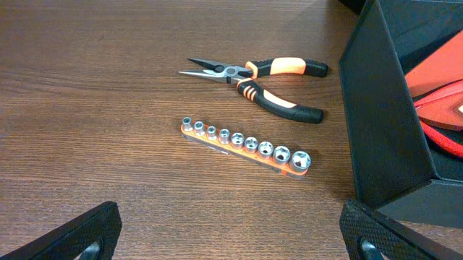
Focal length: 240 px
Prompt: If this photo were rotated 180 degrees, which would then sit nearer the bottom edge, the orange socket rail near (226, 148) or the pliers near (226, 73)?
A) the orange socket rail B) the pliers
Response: B

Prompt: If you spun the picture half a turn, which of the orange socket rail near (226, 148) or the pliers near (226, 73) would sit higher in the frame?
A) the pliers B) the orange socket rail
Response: B

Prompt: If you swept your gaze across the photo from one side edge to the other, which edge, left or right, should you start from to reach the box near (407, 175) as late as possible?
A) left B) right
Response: A

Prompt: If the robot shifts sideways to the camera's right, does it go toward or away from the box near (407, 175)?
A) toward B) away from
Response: A

